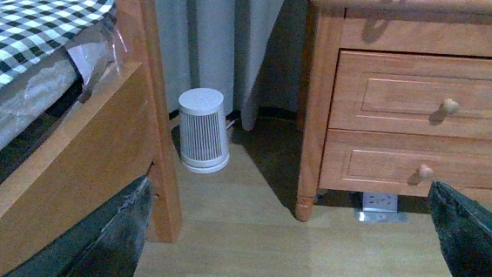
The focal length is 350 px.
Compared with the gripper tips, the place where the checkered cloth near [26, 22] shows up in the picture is higher.
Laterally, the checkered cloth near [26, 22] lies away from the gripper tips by 236 millimeters to the left.
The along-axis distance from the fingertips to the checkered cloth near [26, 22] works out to 261 millimeters.
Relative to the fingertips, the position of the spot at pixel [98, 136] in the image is higher.
